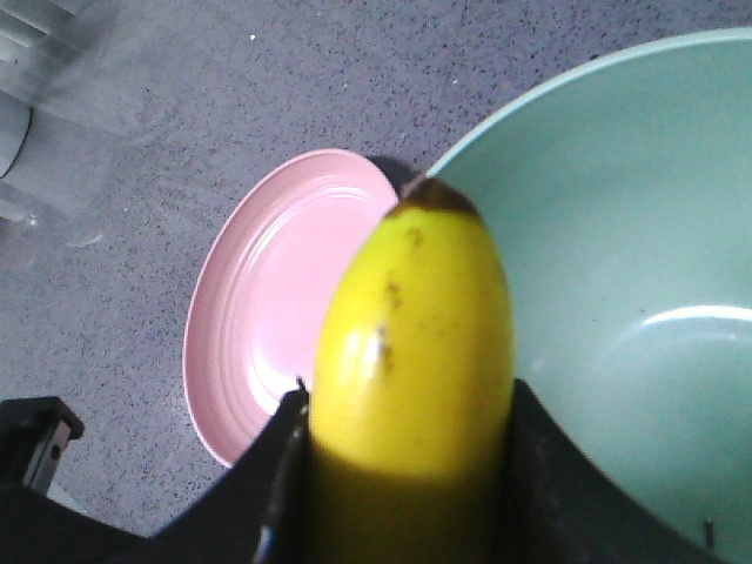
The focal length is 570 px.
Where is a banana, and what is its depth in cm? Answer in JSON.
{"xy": [411, 398], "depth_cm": 8.0}
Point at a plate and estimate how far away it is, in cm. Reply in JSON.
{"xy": [280, 255], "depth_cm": 39.6}
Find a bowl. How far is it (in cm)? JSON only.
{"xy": [609, 179], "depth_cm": 19.9}
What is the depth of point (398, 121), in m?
0.37
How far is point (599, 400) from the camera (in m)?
0.23
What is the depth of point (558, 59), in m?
0.30
